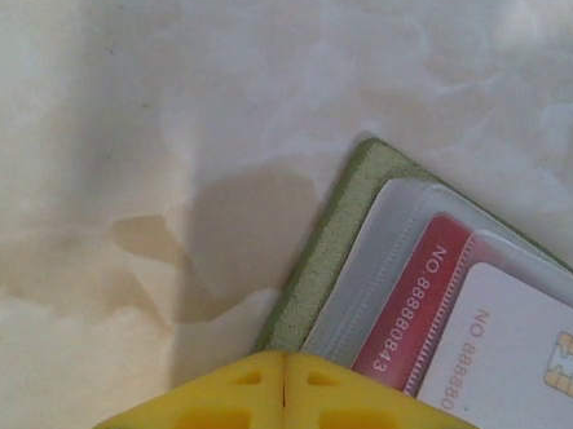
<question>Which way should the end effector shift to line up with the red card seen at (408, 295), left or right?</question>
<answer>Right</answer>
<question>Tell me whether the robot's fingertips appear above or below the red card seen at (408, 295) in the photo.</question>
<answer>Below</answer>
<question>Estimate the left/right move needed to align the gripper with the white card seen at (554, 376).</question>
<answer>Right: 2.1 in</answer>
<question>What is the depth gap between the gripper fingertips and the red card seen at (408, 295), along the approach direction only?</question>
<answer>0.3 in</answer>
